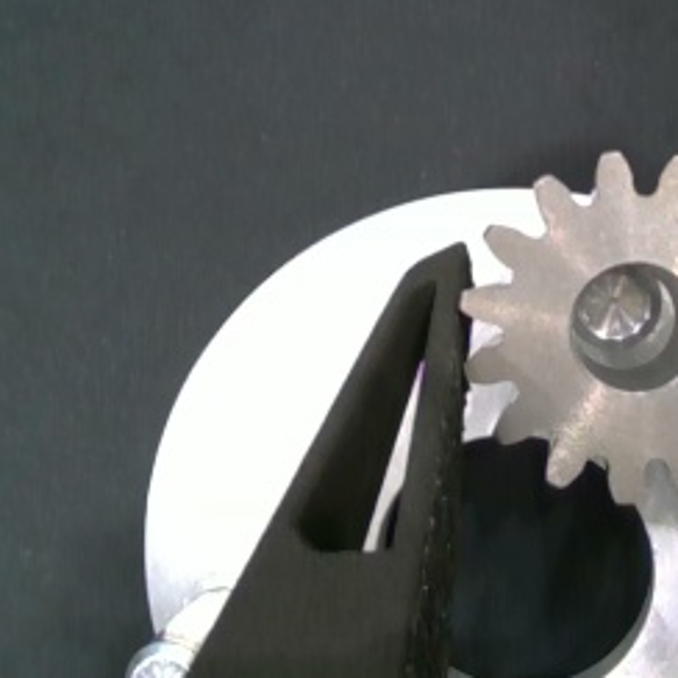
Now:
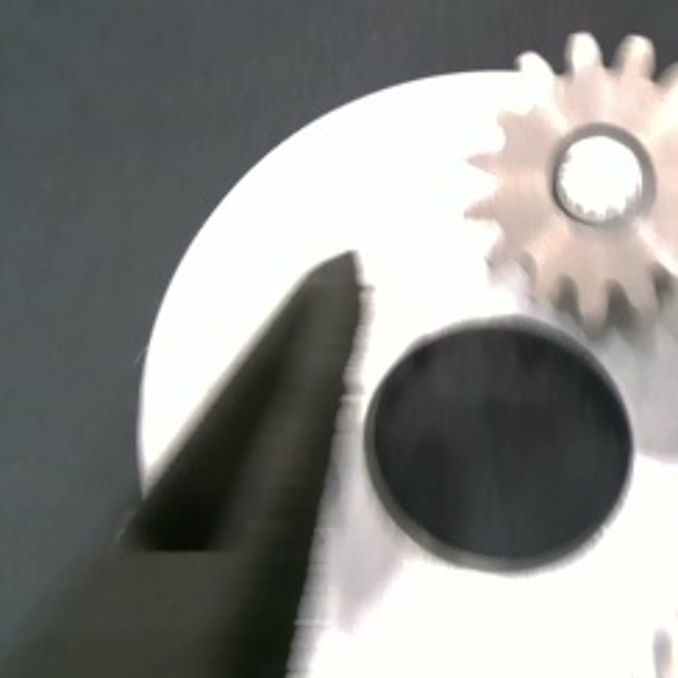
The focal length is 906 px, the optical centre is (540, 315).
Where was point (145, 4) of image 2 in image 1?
[222, 91]
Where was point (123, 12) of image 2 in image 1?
[198, 97]
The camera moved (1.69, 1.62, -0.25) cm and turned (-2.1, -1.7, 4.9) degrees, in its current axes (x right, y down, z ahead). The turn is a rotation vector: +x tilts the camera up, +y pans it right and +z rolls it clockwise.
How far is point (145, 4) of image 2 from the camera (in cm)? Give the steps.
Same point in image 1: (222, 91)
Lens distortion: small
With the camera's turn undone = (222, 91) rotated by (2.1, 1.7, -4.9) degrees = (230, 85)
Disparity in x = 230 − 145 = 85 px
Pixels from centre = 230 − 540 = -310 px
Depth = (focal length × move right − pixels from centre × move ahead) / disparity = (906 × 1.69 − (-310) × (-0.25)) / 85 = (1531.14 − 77.5) / 85 = 1453.64 / 85 = 17.1 cm
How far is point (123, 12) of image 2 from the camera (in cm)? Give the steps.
Same point in image 1: (198, 97)
Lens distortion: small
With the camera's turn undone = (198, 97) rotated by (2.1, 1.7, -4.9) degrees = (207, 93)
Disparity in x = 207 − 123 = 84 px
Pixels from centre = 207 − 540 = -333 px
Depth = (focal length × move right − pixels from centre × move ahead) / disparity = (906 × 1.69 − (-333) × (-0.25)) / 84 = (1531.14 − 83.25) / 84 = 1447.89 / 84 = 17.2 cm
